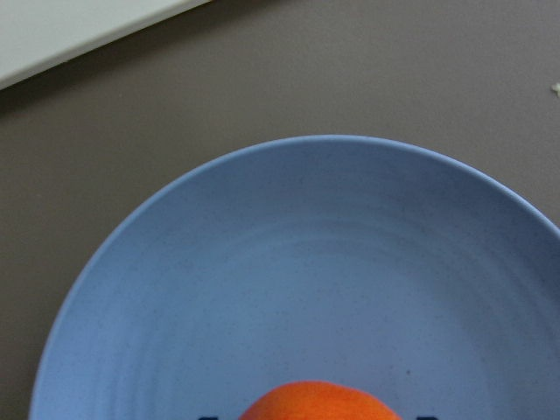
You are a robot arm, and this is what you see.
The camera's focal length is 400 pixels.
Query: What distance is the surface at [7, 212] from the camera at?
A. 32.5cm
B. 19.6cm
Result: B.
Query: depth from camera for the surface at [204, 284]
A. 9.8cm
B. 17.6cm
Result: B.
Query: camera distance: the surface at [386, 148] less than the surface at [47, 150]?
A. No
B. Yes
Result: B.
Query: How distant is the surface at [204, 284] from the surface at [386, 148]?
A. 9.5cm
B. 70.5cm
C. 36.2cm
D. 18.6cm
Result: A.
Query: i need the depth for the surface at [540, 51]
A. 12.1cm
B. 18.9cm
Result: B.
